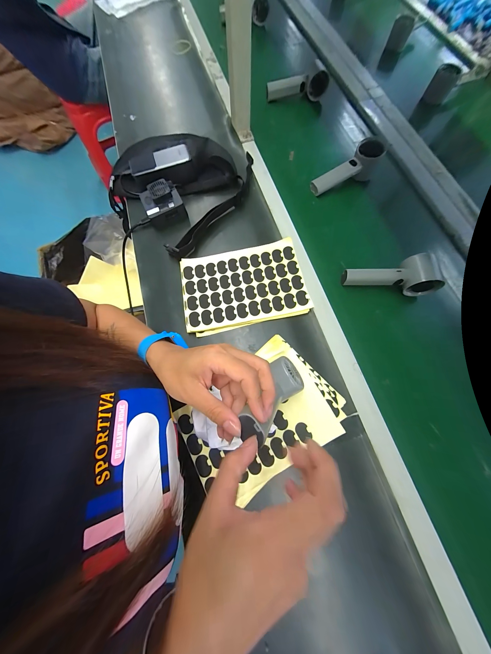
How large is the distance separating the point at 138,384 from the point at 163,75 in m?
0.96

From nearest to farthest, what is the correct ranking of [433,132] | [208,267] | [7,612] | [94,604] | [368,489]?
[7,612] → [94,604] → [368,489] → [208,267] → [433,132]

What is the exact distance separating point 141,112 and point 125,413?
0.80 m

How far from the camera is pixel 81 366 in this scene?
0.568 feet

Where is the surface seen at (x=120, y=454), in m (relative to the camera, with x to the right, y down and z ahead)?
(-0.108, 0.110, 0.178)

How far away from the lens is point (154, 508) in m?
0.18

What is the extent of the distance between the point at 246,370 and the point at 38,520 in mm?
161

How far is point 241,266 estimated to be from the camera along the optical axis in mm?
405

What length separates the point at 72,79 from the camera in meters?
0.93

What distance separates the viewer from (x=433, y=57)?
687 mm

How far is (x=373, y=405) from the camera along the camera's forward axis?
323 millimetres

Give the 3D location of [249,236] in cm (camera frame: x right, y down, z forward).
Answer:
(0.9, -18.8, 42.9)

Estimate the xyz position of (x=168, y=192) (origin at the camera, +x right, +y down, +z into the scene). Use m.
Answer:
(-0.160, -0.279, 0.428)

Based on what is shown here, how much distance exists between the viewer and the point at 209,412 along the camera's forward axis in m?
0.18

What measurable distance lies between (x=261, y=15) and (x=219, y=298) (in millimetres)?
1010

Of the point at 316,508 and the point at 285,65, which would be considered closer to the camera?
the point at 316,508

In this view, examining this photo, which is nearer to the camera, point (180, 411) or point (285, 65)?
point (180, 411)

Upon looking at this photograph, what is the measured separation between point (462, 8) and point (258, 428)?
1404 mm

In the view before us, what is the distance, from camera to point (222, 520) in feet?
0.43

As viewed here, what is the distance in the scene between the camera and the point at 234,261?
16.12 inches

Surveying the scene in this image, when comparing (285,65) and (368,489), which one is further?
(285,65)

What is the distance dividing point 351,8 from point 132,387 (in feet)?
4.66

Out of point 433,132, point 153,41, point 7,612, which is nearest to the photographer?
point 7,612
